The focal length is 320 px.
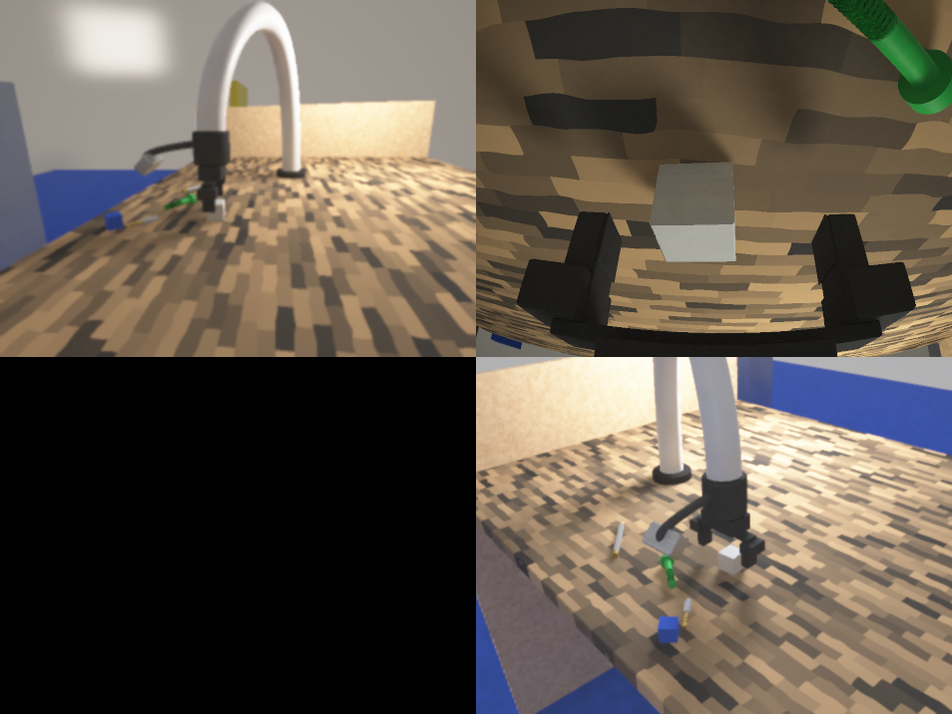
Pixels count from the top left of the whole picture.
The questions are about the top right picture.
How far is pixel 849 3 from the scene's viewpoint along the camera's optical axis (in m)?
0.07

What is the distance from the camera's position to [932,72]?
0.262 ft

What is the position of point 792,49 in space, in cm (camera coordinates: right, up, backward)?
(2.6, 4.2, -9.6)

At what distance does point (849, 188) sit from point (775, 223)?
0.149 feet

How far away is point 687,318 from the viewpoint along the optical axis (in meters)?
0.31

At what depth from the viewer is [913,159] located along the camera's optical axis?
13.2 centimetres

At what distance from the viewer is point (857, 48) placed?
0.09m

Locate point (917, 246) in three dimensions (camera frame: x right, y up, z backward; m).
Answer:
(0.152, -0.053, -0.200)

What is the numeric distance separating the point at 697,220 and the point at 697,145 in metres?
0.03

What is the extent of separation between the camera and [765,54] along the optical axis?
0.319 feet

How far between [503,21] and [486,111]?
1.88 inches

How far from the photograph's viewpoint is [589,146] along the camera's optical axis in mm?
130

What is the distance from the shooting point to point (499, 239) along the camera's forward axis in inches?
8.00

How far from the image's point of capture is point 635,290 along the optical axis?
0.26 metres

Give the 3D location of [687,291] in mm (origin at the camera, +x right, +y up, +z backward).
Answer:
(-22, -94, -251)
